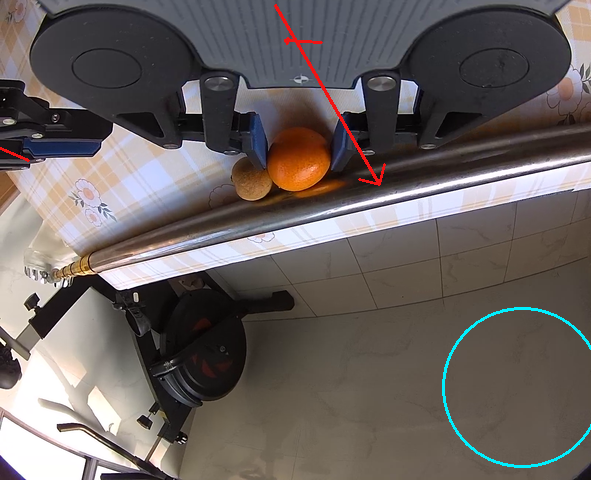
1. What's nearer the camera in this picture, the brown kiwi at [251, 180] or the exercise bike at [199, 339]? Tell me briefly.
The closer one is the brown kiwi.
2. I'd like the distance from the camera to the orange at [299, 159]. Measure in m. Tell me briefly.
0.138 m.
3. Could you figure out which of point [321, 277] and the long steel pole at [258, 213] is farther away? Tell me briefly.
Point [321, 277], I'd say.
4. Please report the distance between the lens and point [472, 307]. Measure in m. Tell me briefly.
0.964 m from the camera.
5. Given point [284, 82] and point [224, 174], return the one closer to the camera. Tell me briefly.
Point [284, 82] is nearer the lens.
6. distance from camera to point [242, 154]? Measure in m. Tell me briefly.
I'd say 0.181 m.
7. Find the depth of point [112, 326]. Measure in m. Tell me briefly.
0.876 m or so.
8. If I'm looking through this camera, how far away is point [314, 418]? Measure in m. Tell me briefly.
Point [314, 418] sits about 0.920 m away.
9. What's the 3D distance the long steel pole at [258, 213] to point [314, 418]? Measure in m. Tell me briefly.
Just about 1.061 m.
